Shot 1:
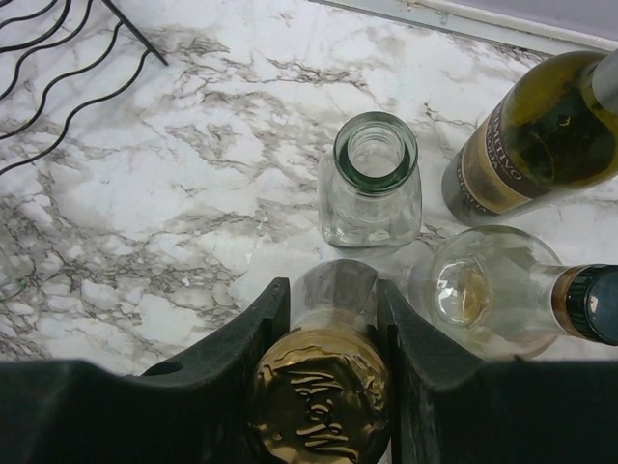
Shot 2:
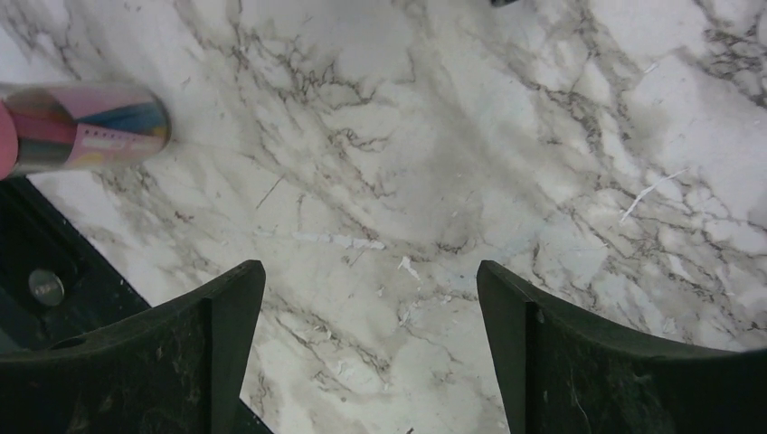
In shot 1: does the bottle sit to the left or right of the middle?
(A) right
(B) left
A
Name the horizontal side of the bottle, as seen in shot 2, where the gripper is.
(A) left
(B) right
B
